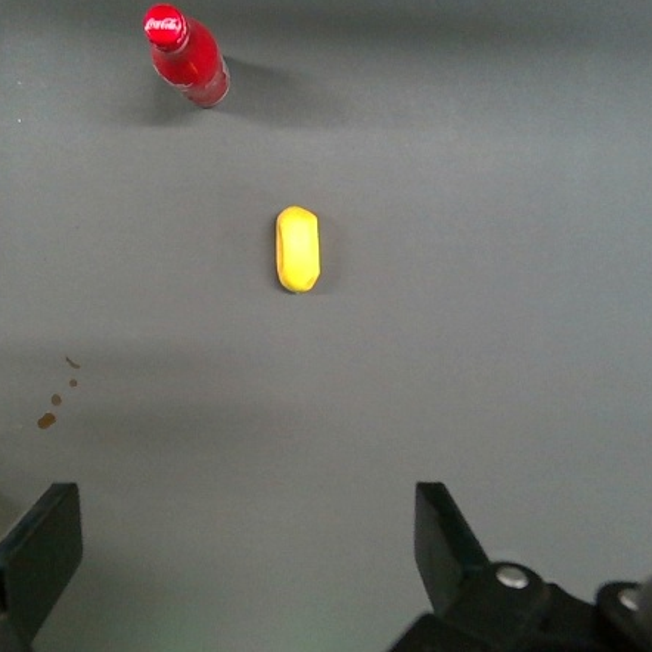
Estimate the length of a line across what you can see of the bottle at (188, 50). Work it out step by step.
Physical span ≈ 5.0 cm
Opposite edges: (163, 77), (208, 31)
Span in pixels = √((208 - 163)² + (77 - 31)²) = 64 px
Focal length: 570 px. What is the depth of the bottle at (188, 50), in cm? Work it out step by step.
Depth = focal length · physical span / span in pixels = 570 · 5.0 / 64 = 44.5 cm
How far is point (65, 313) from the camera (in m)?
0.591
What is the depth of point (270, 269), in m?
0.583
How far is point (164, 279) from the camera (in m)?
0.585
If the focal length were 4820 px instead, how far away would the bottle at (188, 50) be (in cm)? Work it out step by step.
Depth = focal length · physical span / span in pixels = 4820 · 5.0 / 64 = 376.6 cm
